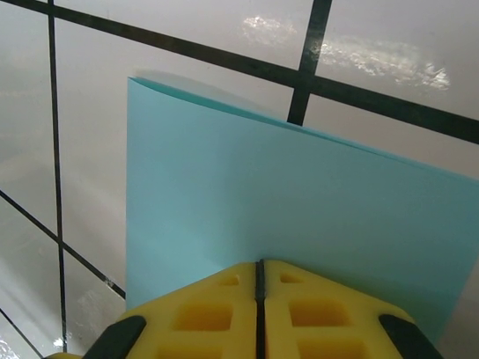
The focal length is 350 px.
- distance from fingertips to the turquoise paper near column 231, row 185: 1 in
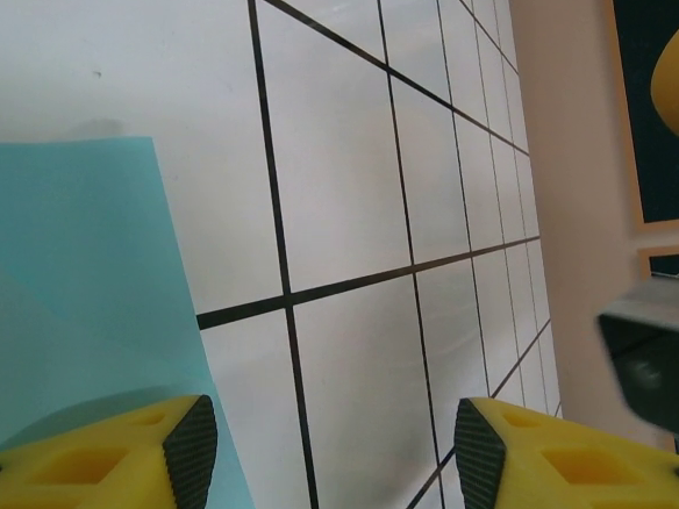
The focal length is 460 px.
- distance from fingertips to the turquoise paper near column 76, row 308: 2 in
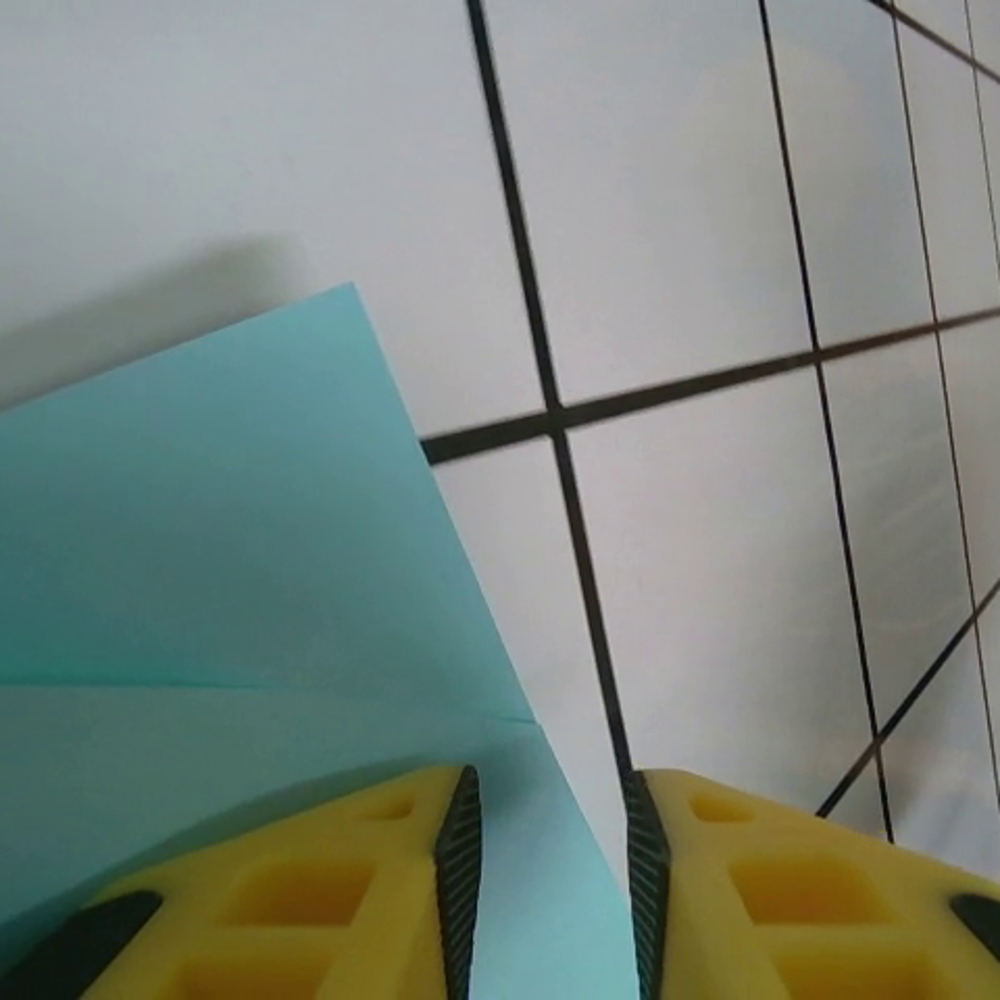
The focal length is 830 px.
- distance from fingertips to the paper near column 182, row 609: 2 in
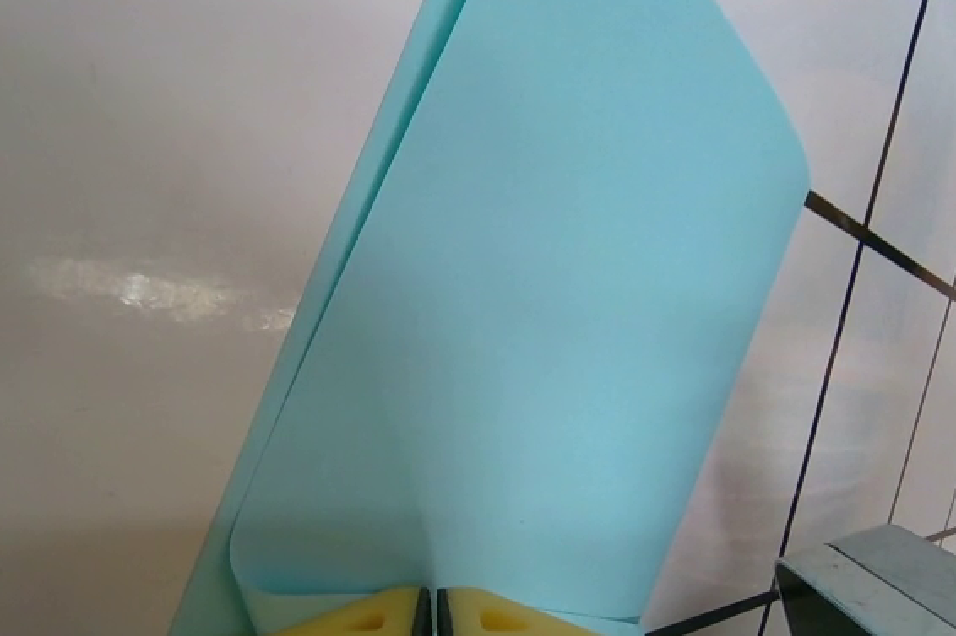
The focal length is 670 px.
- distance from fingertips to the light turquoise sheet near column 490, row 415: 1 in
